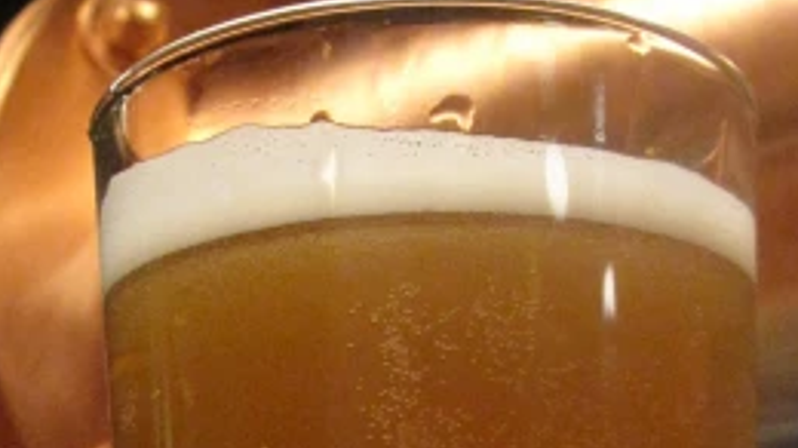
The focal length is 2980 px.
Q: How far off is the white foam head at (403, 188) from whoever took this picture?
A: around 30.9 cm
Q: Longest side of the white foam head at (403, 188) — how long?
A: around 6.7 cm
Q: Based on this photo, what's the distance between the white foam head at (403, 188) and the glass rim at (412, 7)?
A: around 2.2 cm
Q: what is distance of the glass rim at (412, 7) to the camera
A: around 31.6 cm
